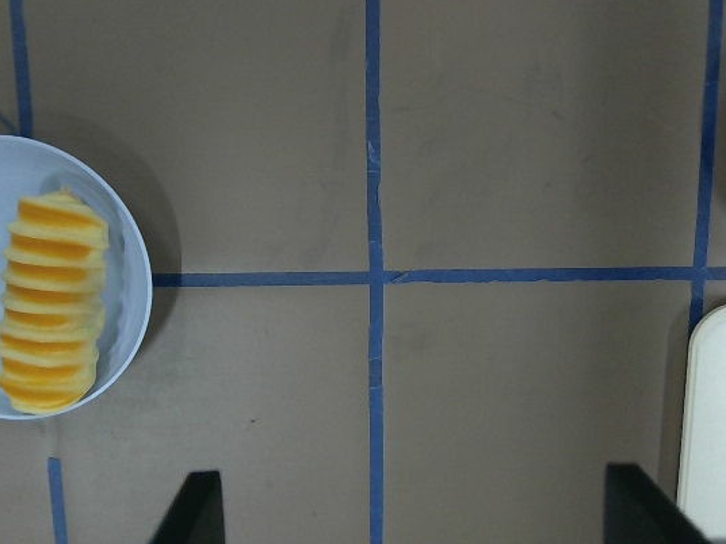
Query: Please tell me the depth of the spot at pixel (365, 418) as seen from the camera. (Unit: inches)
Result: 18.8 in.
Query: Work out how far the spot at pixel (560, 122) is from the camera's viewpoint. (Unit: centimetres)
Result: 43.6 cm.
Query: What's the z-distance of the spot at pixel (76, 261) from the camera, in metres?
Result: 0.415 m.
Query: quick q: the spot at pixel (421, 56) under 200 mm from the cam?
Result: No.
